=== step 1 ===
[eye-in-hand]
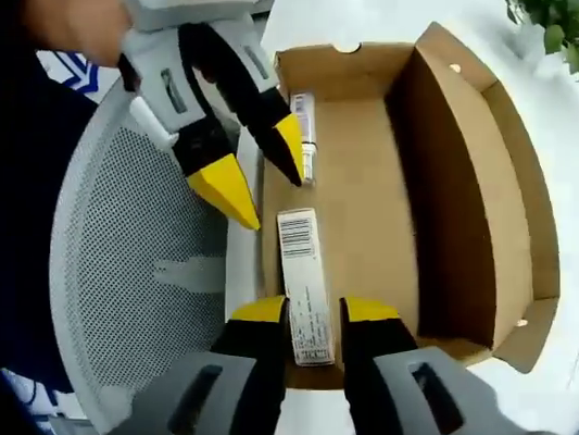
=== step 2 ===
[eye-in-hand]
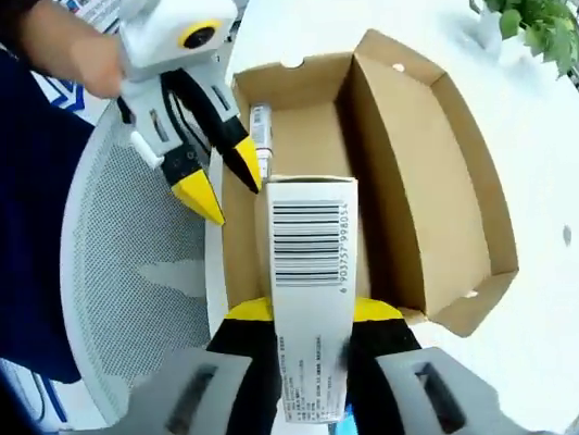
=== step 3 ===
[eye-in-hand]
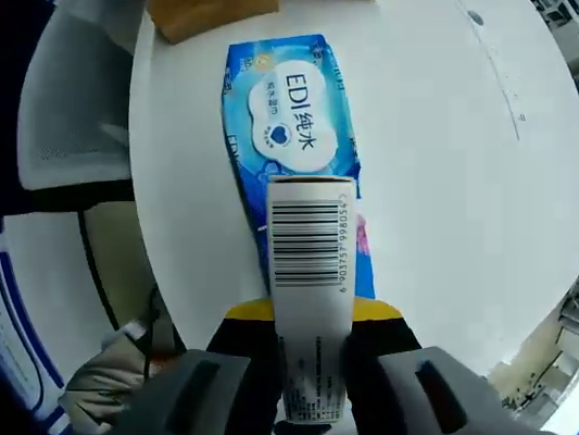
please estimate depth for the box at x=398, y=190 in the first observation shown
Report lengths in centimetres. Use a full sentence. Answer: From the look of it, the box at x=398, y=190 in the first observation shown is 21.7 cm from the camera.
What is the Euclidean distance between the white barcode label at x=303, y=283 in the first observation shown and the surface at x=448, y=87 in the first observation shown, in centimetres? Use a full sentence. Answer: A straight line from the white barcode label at x=303, y=283 in the first observation shown to the surface at x=448, y=87 in the first observation shown would be 21.7 cm long.
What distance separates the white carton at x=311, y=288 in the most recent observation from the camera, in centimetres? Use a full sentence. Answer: Measured from the camera, the white carton at x=311, y=288 in the most recent observation is 7.5 cm away.
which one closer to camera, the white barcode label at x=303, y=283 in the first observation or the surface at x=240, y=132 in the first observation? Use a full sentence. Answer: Comparing the white barcode label at x=303, y=283 in the first observation with the surface at x=240, y=132 in the first observation, the nearer to the camera is the white barcode label at x=303, y=283 in the first observation.
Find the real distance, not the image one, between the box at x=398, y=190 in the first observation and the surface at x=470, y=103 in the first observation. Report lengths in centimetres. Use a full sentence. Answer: The straight-line distance between the box at x=398, y=190 in the first observation and the surface at x=470, y=103 in the first observation is 13.4 cm.
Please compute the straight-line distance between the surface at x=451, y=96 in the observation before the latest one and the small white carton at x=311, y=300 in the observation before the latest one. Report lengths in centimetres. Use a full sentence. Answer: Taking depth into account, the surface at x=451, y=96 in the observation before the latest one and the small white carton at x=311, y=300 in the observation before the latest one are 33.6 cm apart.
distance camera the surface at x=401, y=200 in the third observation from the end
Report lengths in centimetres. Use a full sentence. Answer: From the look of it, the surface at x=401, y=200 in the third observation from the end is 21.3 cm from the camera.
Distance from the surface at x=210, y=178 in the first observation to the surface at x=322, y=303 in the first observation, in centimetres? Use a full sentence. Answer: Between the surface at x=322, y=303 in the first observation and the surface at x=210, y=178 in the first observation, the distance is 10.8 cm.
